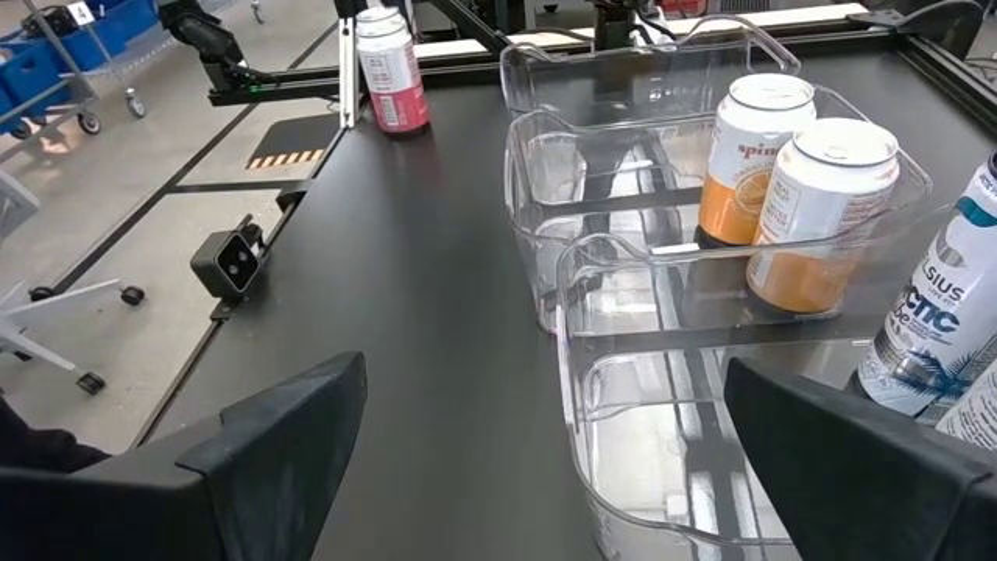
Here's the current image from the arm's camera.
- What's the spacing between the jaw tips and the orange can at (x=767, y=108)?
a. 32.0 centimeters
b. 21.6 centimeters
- a
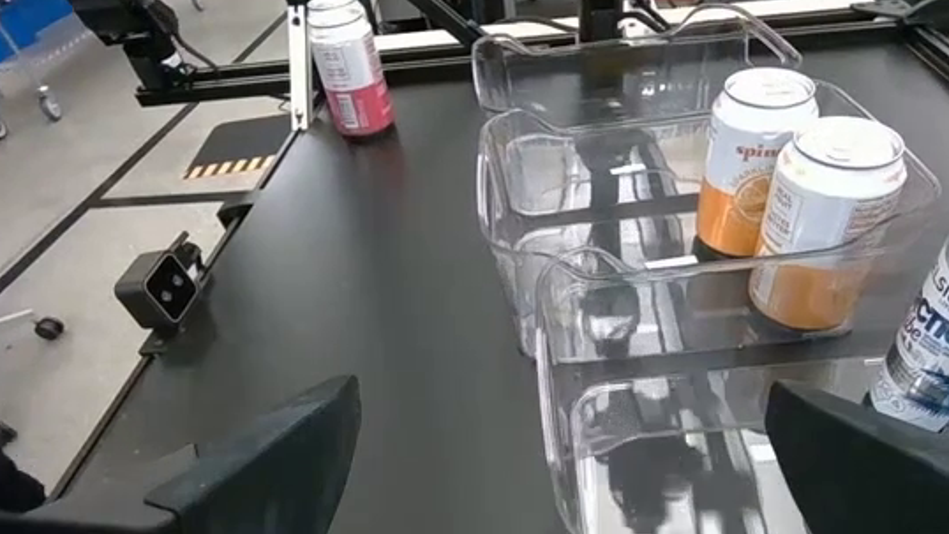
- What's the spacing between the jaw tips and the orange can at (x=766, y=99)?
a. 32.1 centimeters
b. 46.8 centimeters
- a
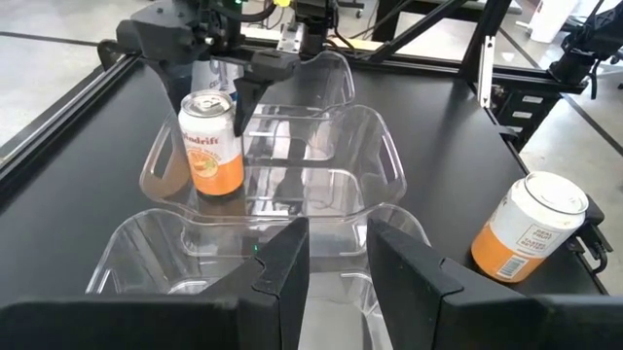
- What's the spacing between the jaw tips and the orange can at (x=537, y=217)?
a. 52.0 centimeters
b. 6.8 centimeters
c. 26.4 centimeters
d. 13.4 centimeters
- c
